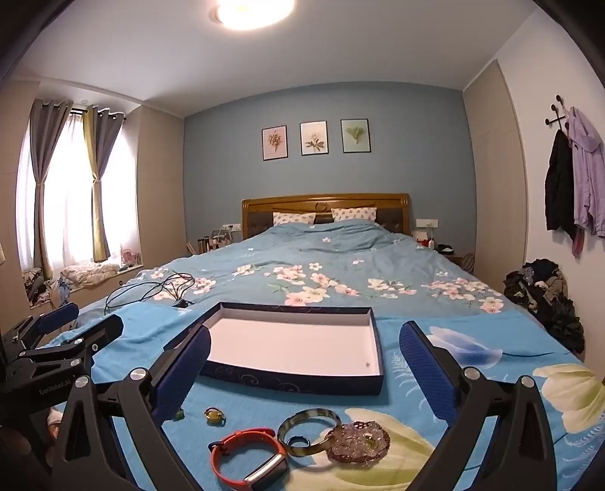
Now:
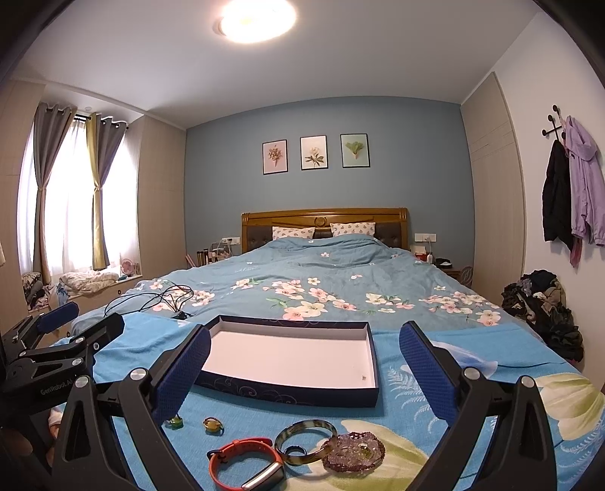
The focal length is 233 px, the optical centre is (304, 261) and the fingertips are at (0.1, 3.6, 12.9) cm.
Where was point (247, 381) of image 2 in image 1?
[249, 369]
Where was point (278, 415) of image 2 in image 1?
[281, 404]
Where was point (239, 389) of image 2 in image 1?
[241, 378]
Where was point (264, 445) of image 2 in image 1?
[267, 436]
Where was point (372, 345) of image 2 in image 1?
[376, 331]
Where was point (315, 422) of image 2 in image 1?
[318, 411]
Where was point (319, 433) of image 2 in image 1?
[323, 422]
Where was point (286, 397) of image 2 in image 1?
[289, 385]
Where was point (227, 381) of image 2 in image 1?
[228, 370]
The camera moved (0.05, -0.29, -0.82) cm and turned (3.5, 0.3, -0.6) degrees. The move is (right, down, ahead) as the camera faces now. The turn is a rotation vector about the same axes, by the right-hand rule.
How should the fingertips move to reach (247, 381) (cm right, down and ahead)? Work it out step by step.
Same point in image 1: (249, 369)
Lens distortion: too large to triangulate
Depth by eye ≈ 24.8 cm
Right of the camera ≈ -6.8 cm
Down from the camera ≈ 14.5 cm
Offset = (right, down, depth) - fingertips = (-6.8, 14.5, 24.8) - (0.1, 3.6, 12.9) = (-6.9, 10.9, 11.9) cm
If I closed now, would that point be between the fingertips? no
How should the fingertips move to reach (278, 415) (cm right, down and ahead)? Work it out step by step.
Same point in image 1: (281, 404)
Lens distortion: too large to triangulate
Depth by eye ≈ 22.4 cm
Right of the camera ≈ -2.9 cm
Down from the camera ≈ 17.6 cm
Offset = (right, down, depth) - fingertips = (-2.9, 17.6, 22.4) - (0.1, 3.6, 12.9) = (-3.0, 14.0, 9.5) cm
If I closed now, would that point be between the fingertips? no
